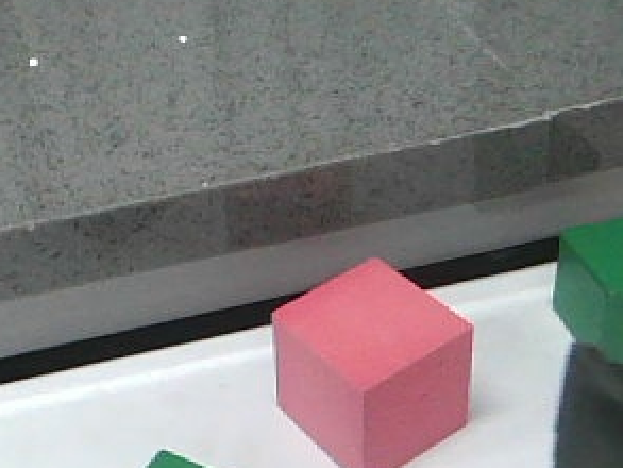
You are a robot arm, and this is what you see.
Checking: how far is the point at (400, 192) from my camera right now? About 19.6 inches
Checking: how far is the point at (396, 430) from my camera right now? About 17.5 inches
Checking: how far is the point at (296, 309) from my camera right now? About 18.0 inches
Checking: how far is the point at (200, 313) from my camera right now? About 20.9 inches
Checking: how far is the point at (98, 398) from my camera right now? About 19.6 inches
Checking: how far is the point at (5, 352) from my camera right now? About 20.1 inches
